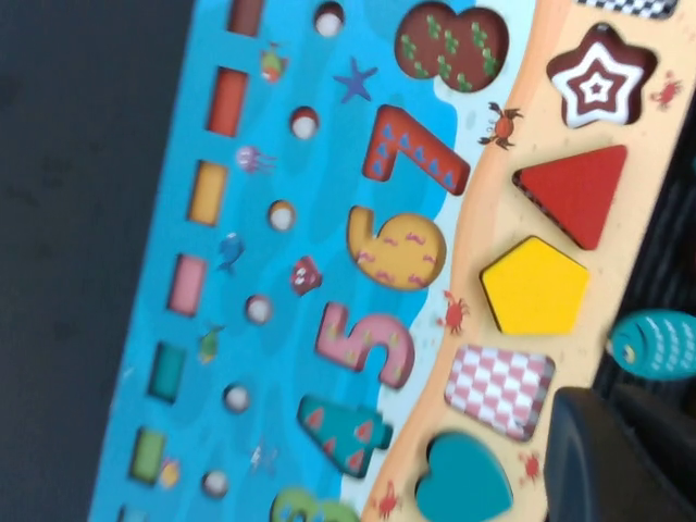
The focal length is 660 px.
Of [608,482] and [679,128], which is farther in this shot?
[679,128]

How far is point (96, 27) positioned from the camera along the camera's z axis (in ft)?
0.871

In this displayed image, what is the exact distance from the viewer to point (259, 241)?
9.76 inches

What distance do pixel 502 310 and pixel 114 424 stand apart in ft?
0.546

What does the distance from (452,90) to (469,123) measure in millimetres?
12

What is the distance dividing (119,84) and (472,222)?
14.9 cm

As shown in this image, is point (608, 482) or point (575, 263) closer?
point (608, 482)

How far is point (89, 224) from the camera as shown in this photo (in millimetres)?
274

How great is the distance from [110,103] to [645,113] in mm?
198

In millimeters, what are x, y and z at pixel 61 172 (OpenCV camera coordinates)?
(-120, -39, 276)

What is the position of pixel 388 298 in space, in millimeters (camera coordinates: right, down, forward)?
(14, 12, 239)

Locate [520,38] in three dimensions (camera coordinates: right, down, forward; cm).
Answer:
(5.6, -7.5, 21.9)

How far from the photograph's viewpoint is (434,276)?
9.24 inches

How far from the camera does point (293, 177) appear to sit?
0.242m

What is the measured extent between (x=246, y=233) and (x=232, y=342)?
4.3cm

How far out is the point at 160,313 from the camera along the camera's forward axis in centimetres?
26.3

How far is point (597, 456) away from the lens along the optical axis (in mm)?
87

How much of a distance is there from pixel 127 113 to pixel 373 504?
0.586ft

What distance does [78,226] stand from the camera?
0.903ft

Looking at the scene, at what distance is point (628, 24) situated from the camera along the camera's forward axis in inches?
8.38
